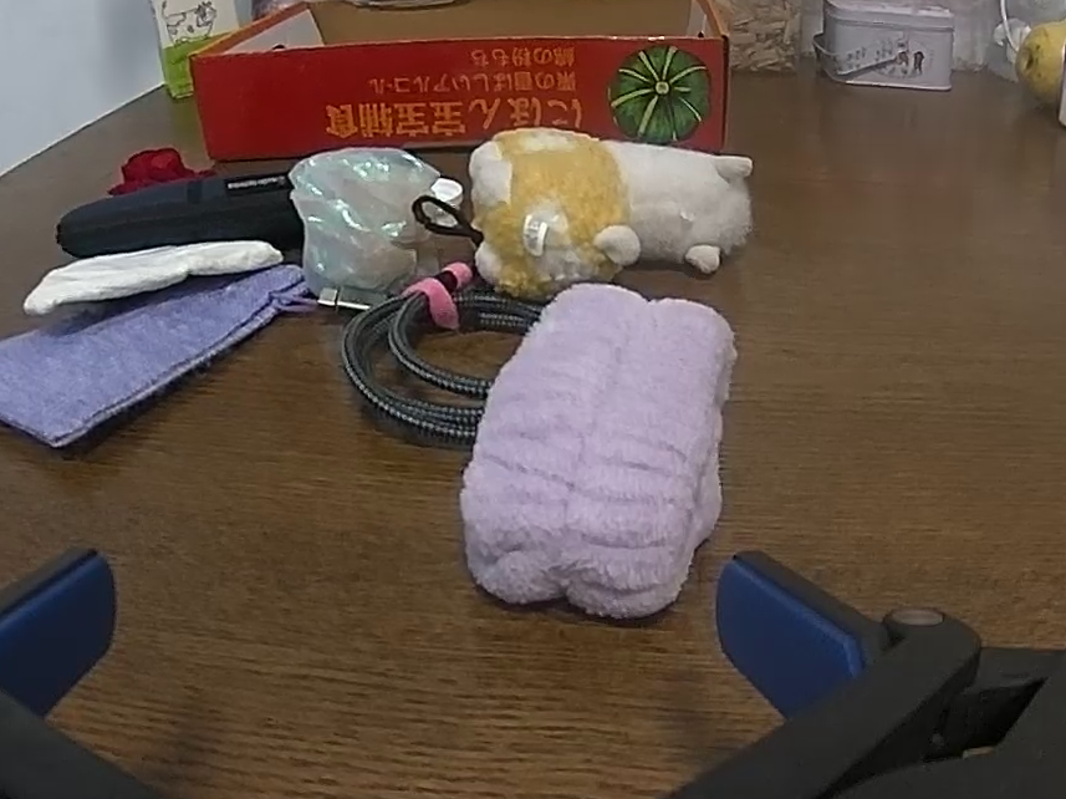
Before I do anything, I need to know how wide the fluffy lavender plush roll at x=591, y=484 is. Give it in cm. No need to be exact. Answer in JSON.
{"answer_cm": 6}
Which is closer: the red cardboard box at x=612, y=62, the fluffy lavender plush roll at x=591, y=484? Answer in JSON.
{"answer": "fluffy lavender plush roll"}
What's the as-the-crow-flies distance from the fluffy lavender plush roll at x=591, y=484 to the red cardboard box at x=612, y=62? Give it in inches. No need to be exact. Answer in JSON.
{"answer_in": 14}
